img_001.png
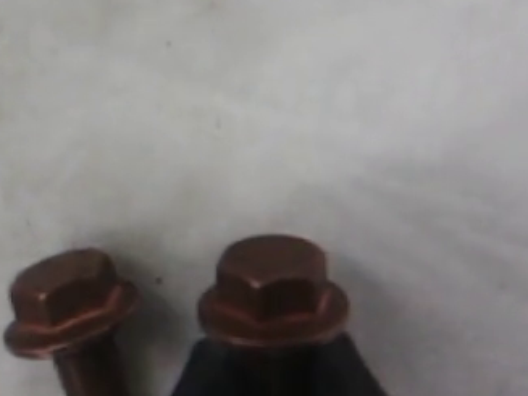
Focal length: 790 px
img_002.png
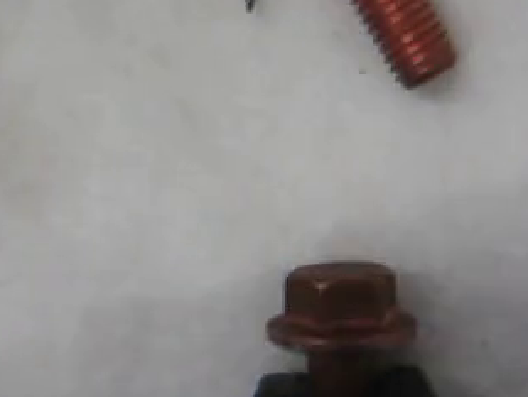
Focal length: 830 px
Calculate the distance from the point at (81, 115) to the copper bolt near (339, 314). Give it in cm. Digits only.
4.8

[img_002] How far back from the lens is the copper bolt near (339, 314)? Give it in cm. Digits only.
10.3

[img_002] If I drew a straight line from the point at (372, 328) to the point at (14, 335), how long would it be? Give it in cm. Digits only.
5.6

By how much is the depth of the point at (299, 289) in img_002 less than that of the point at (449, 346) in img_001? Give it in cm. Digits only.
2.3

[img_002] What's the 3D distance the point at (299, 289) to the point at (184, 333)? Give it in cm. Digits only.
2.3

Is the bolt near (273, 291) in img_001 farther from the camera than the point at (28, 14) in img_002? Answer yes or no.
No

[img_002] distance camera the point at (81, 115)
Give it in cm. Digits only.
12.1

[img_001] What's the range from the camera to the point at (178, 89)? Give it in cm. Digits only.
11.9

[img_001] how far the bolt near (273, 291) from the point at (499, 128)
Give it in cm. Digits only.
4.7

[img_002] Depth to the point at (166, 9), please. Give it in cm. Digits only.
11.7

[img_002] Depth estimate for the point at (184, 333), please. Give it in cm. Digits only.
12.1

